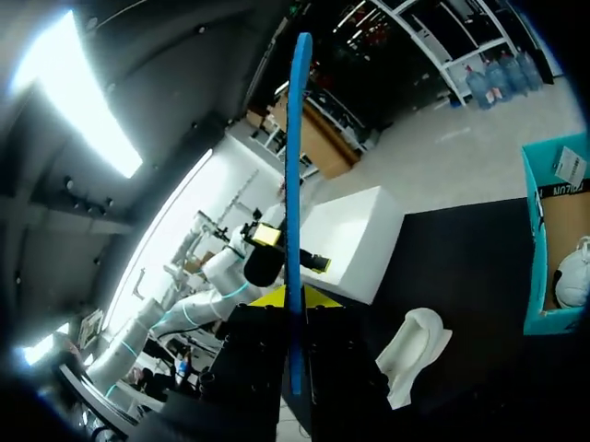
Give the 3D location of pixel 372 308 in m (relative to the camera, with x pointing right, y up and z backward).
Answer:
(0.202, -0.240, -0.447)

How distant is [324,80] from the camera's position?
110.57 inches

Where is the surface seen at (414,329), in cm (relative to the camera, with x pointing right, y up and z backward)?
(21.1, -20.1, -26.0)

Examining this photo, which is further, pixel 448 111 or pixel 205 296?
pixel 448 111

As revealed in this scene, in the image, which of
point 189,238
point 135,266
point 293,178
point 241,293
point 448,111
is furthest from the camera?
point 135,266

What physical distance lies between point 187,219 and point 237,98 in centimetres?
315.6

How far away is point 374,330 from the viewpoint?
39.4cm

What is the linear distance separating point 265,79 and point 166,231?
4.411 m

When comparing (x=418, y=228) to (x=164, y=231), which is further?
(x=164, y=231)

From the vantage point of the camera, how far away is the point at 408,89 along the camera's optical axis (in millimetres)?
2946

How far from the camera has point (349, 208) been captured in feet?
1.922

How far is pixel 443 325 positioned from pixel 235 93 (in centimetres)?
491.8

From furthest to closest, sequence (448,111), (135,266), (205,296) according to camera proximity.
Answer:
1. (135,266)
2. (448,111)
3. (205,296)

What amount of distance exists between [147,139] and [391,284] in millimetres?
4238

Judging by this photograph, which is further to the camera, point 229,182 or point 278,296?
point 229,182

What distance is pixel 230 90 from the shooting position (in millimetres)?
3624

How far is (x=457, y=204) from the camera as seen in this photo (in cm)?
112.2

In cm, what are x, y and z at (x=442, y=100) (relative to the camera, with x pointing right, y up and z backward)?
(221.5, 177.4, -194.2)

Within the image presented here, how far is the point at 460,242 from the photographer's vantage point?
1.105 ft

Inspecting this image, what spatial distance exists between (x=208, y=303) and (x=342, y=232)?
1.445 ft

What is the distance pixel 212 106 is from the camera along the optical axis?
420.0 centimetres

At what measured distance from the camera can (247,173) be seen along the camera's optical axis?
491.5 centimetres

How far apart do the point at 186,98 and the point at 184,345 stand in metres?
4.198
